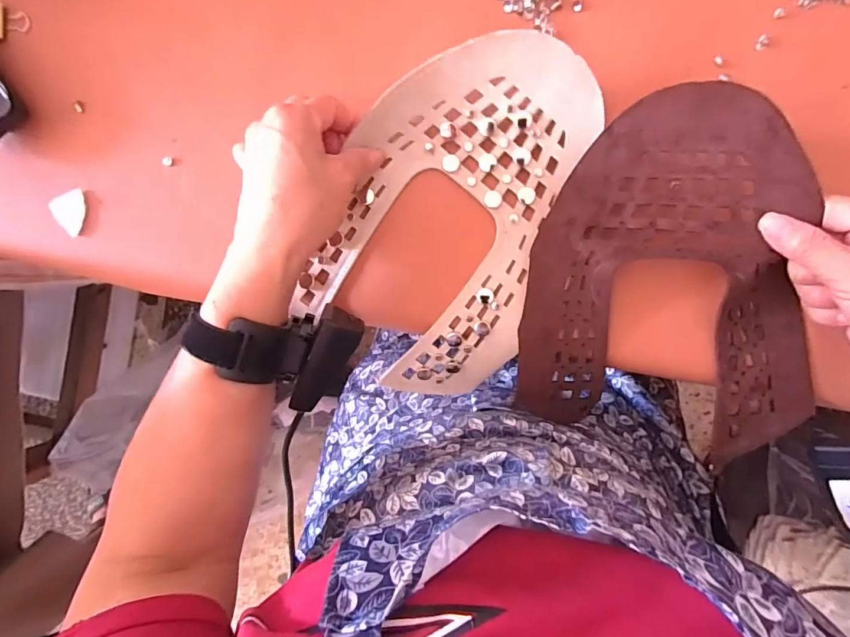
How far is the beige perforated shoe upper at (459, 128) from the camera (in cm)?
31.3
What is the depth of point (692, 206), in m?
0.29
